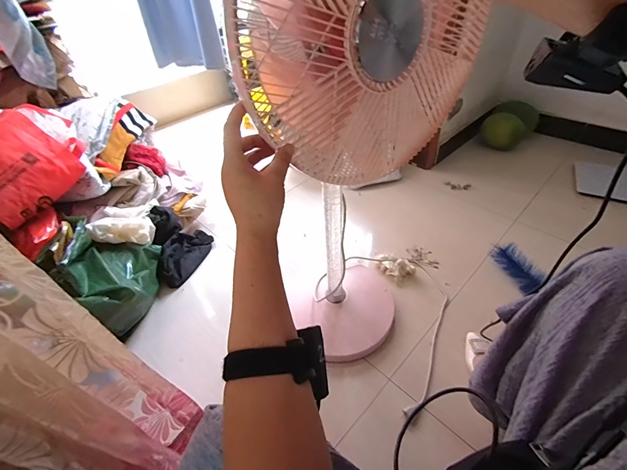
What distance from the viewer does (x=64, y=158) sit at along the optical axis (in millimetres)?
946

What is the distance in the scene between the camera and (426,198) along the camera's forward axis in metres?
1.400

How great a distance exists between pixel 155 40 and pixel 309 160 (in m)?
1.843

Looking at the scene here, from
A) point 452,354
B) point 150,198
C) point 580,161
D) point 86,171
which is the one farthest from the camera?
point 580,161

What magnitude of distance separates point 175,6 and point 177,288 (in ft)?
4.954

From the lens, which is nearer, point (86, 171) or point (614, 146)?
point (86, 171)

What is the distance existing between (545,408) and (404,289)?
1.978 ft

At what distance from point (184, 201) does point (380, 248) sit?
778mm

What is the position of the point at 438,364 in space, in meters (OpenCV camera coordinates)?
(0.330, 0.343, 0.835)

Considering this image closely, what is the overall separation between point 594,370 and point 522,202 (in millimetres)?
1158

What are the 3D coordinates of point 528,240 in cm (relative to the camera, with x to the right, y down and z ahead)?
(80.8, 1.9, 119.1)

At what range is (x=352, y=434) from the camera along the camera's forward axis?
716 millimetres

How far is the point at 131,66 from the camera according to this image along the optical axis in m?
1.692

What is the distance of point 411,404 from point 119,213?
105.5 centimetres

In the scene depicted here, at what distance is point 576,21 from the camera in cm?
22.9

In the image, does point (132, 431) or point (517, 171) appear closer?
point (132, 431)

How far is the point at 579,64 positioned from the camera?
0.862 feet

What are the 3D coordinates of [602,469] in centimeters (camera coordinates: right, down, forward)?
(20.0, 16.3, 21.9)

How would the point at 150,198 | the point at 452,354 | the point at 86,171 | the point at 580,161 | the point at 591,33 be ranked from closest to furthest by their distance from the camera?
1. the point at 591,33
2. the point at 452,354
3. the point at 86,171
4. the point at 150,198
5. the point at 580,161

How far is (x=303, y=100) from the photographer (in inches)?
13.47

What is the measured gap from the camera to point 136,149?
1.244m

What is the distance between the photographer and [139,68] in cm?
172.1

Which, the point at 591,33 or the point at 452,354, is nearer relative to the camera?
the point at 591,33
